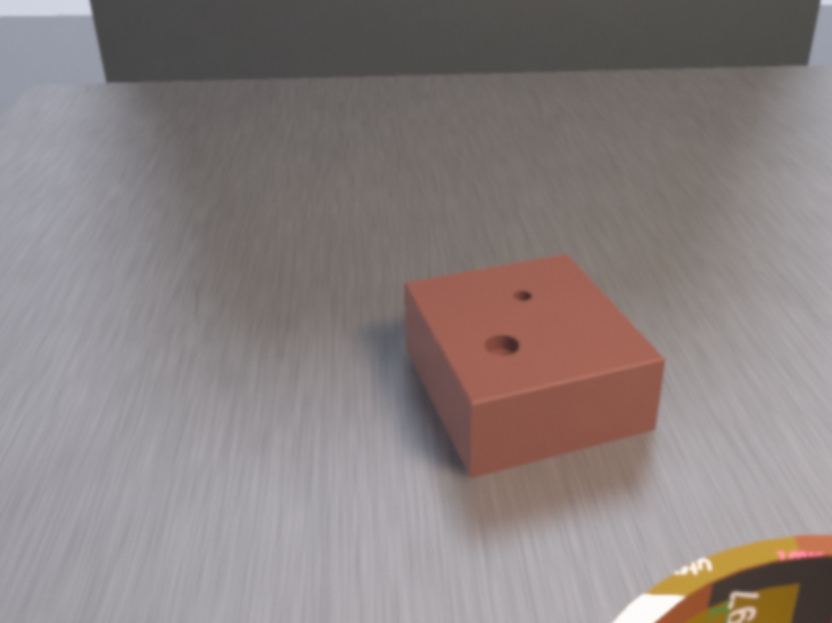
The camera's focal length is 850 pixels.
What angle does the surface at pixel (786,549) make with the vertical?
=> About 89°.
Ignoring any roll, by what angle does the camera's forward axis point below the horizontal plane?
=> About 33°.
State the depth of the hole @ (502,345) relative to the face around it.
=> About 0.5 centimeters.
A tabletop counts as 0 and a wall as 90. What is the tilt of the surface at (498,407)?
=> About 89°.
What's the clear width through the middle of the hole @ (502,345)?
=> About 1.0 centimeters.
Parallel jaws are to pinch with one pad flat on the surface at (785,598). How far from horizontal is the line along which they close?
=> About 3°.
